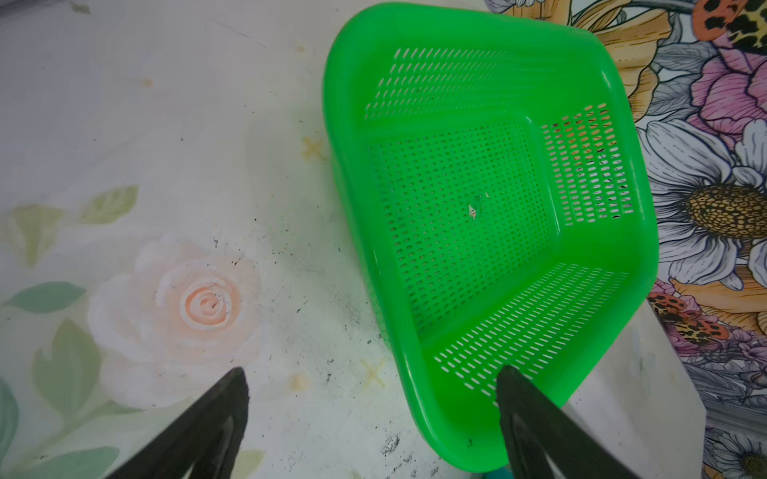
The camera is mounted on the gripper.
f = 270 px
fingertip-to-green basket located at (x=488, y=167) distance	29.6cm
